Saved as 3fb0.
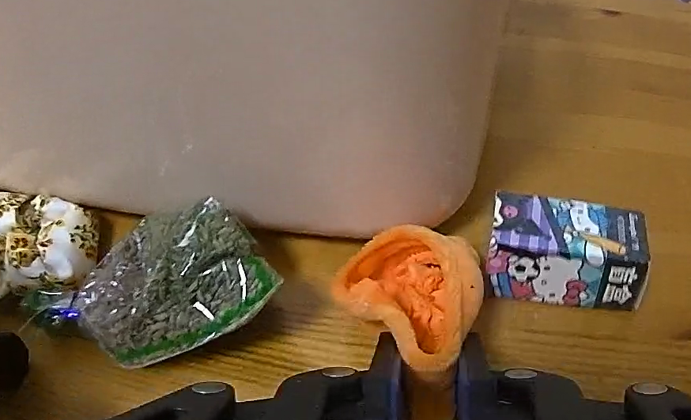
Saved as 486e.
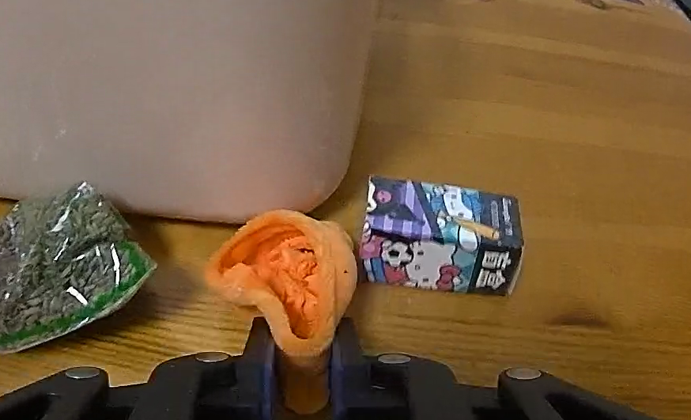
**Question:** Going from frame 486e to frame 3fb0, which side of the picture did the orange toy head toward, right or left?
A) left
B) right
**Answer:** B)

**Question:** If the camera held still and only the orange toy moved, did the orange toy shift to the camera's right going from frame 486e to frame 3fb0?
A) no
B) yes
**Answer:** B)

